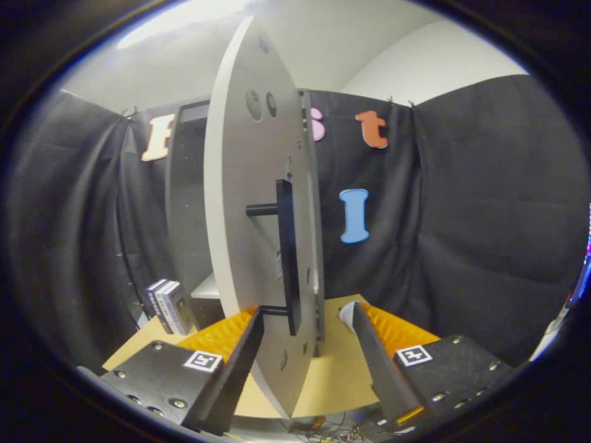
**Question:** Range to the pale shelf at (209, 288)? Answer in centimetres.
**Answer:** 52.0 centimetres

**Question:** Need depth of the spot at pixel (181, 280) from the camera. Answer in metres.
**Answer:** 0.450 metres

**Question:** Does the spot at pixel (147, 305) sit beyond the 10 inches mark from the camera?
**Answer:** yep

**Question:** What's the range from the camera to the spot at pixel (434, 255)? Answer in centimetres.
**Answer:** 93.9 centimetres

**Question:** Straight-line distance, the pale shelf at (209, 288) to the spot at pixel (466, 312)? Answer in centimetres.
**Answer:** 119.0 centimetres

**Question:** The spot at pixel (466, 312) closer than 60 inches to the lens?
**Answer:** yep

